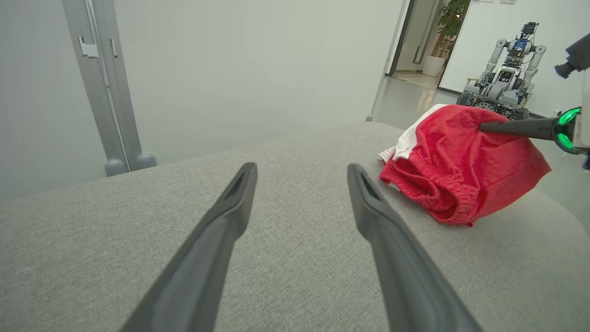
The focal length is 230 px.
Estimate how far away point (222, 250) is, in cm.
6.9
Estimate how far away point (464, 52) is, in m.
3.267
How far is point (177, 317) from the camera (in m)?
0.050
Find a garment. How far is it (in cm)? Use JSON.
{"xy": [456, 166], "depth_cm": 27.7}
